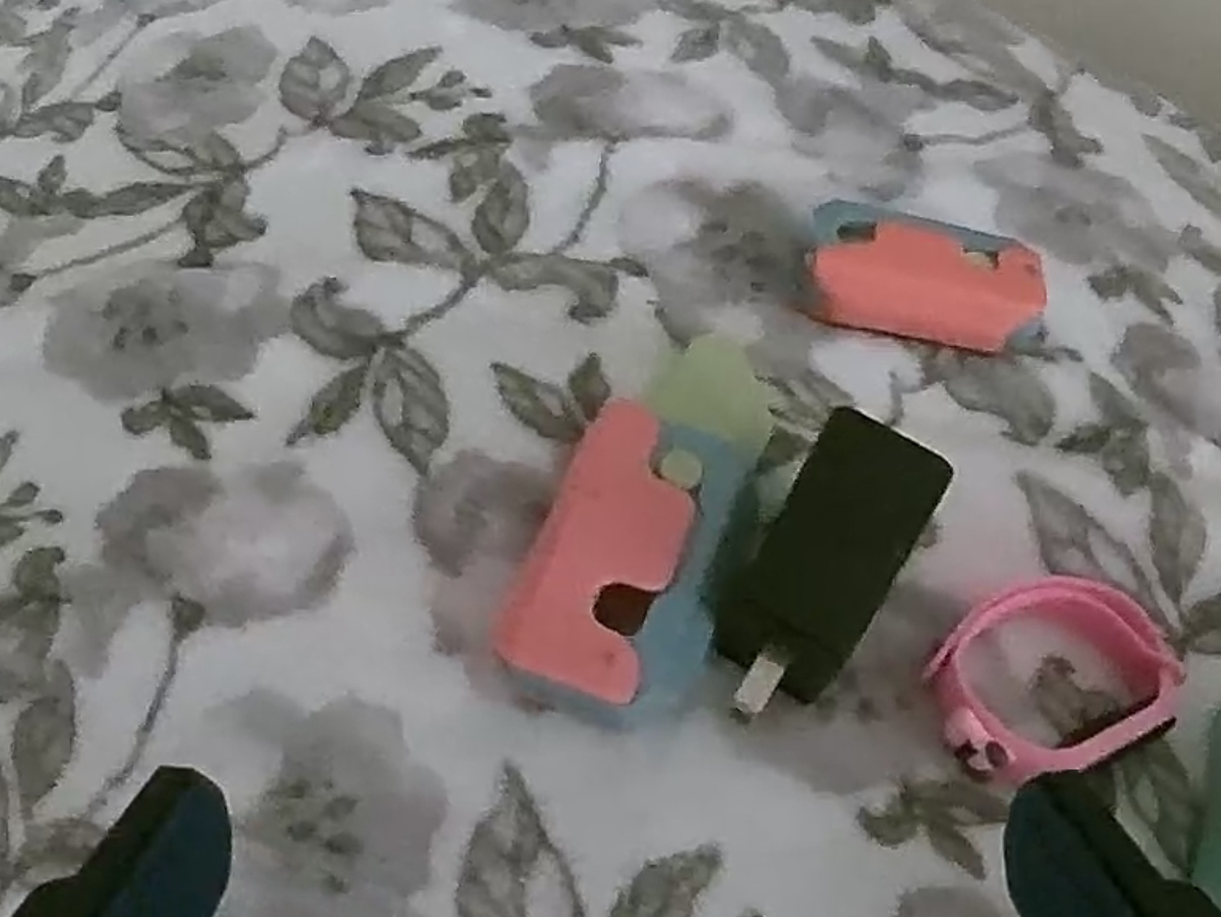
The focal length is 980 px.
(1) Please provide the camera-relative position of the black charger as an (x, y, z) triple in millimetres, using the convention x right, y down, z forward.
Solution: (45, 9, 196)
